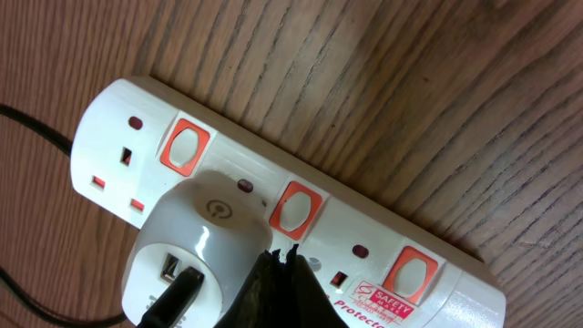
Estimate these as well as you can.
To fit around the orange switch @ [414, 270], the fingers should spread 16 mm.
